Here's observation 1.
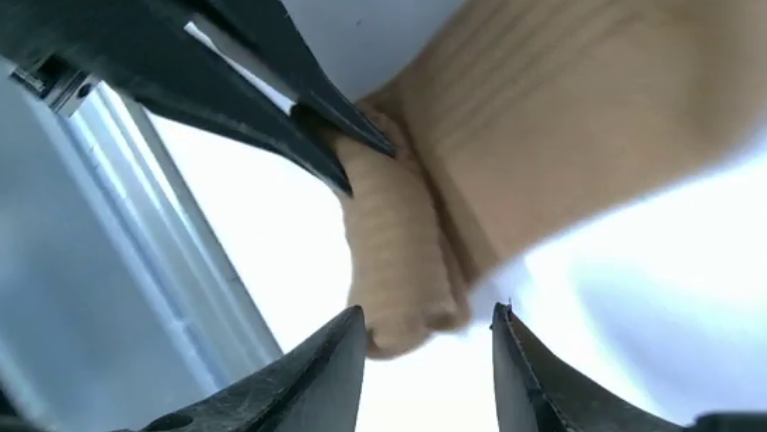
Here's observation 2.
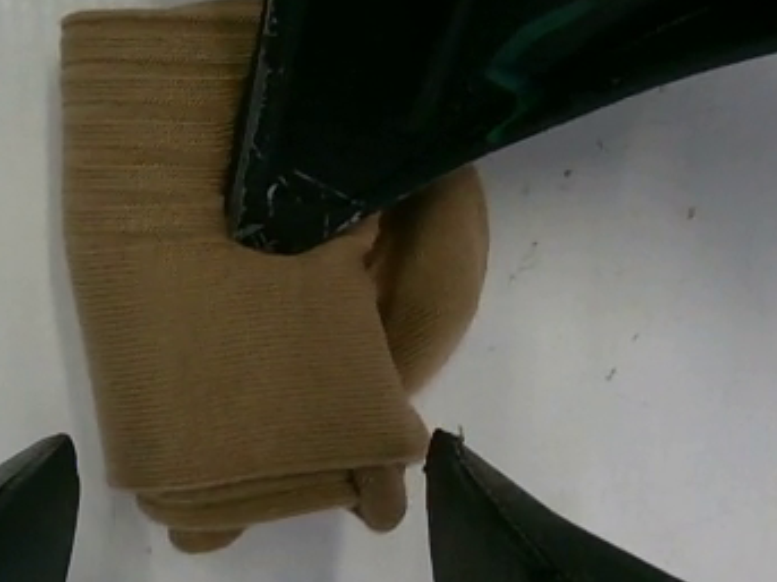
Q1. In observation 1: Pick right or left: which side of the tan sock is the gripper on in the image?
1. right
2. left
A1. 2

